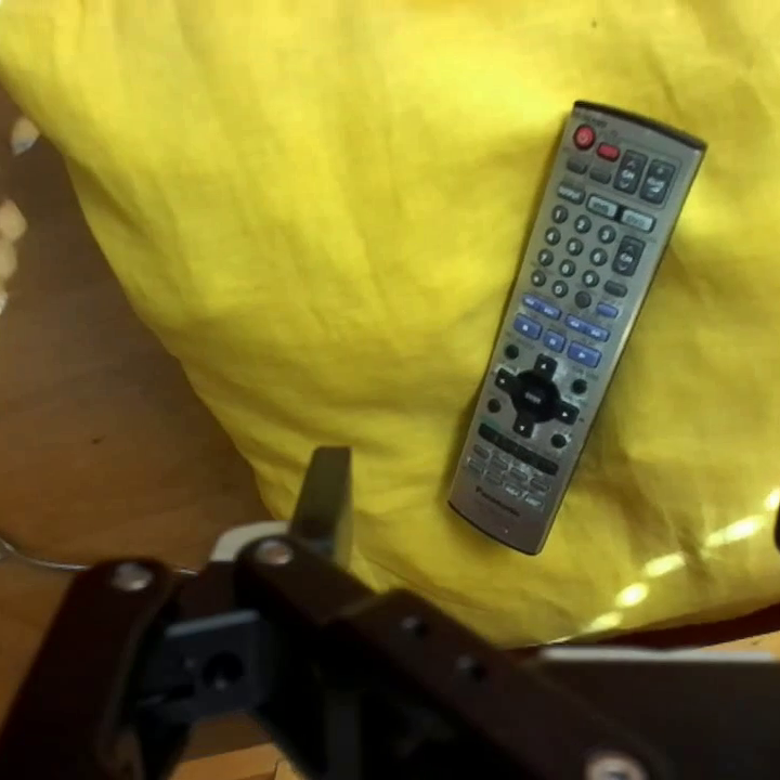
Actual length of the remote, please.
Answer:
Roughly 19.3 cm.
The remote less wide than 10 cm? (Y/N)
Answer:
Y
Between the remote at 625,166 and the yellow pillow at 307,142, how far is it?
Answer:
About 11.6 cm, straight-line.
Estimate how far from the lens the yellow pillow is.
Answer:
About 29.3 cm.
